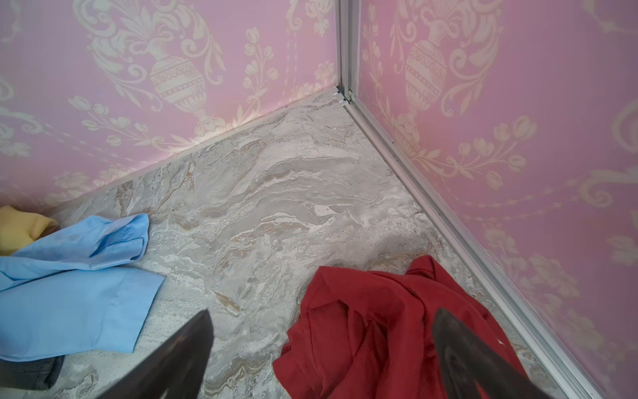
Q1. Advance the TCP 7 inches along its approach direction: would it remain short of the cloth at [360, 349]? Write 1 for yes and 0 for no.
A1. 0

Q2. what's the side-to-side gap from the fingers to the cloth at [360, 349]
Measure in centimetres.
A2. 4.3 centimetres to the right

